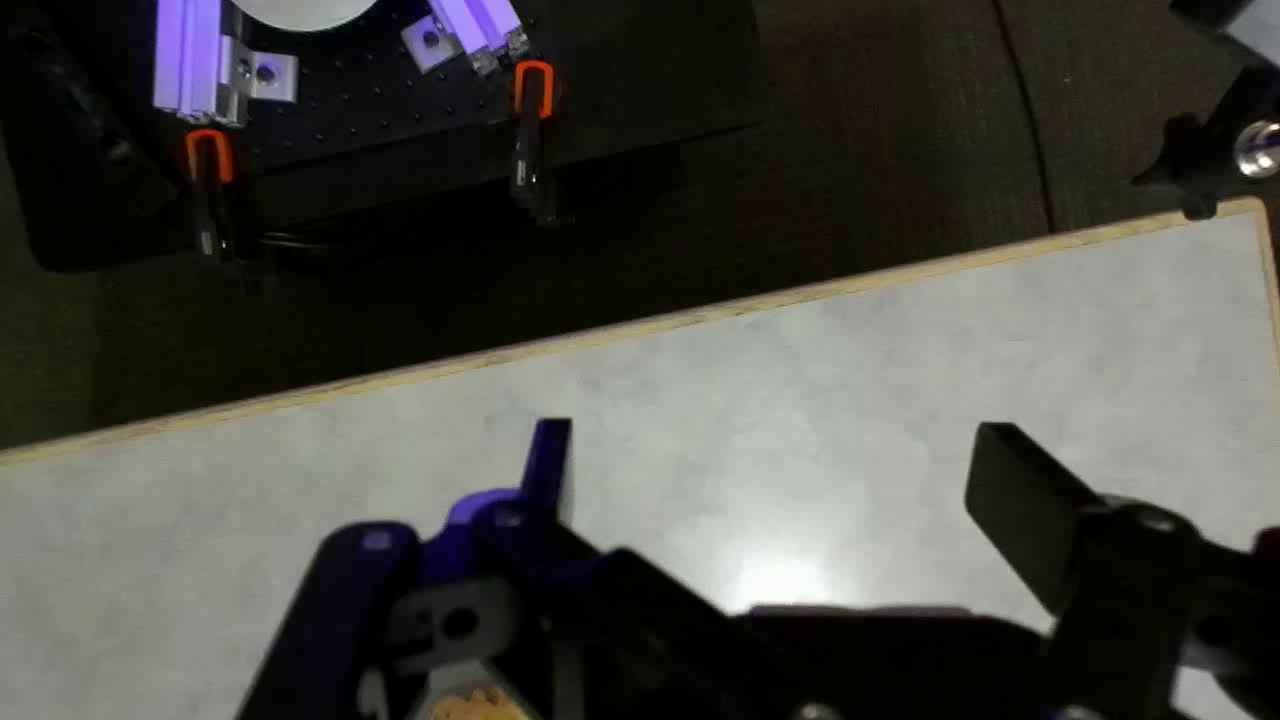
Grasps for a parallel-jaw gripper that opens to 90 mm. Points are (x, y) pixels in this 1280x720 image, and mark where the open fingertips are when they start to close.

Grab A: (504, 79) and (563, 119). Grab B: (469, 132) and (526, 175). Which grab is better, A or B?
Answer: A

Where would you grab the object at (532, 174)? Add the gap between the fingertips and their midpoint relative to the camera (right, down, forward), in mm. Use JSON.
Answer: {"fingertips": [[507, 134], [557, 136]], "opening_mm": 37, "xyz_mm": [-81, -169, 543]}

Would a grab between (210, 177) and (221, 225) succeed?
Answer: No

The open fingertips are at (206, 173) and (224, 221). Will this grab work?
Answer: No

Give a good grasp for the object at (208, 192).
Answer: [[190, 198], [240, 196]]

